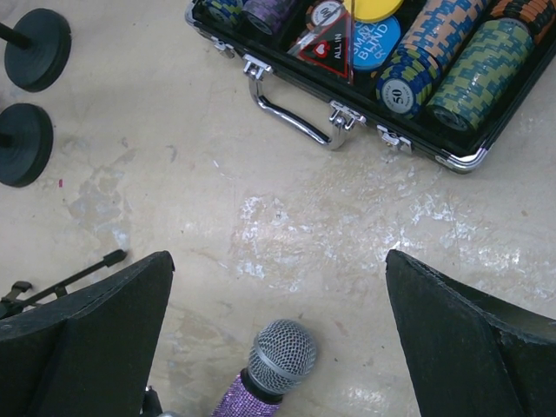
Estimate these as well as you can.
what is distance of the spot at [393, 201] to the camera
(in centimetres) About 30.6 cm from the camera.
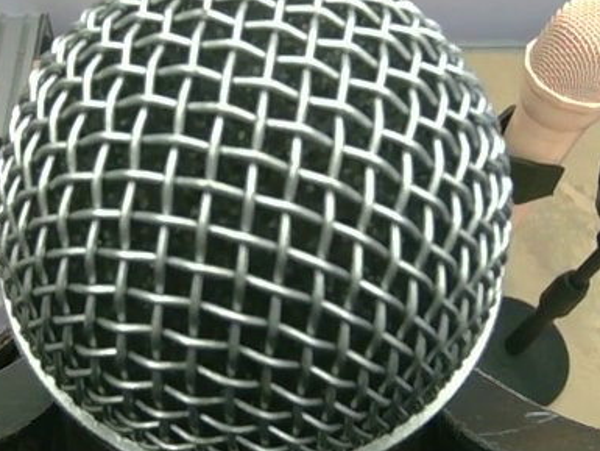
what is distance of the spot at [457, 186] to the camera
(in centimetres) About 7.5 cm from the camera.
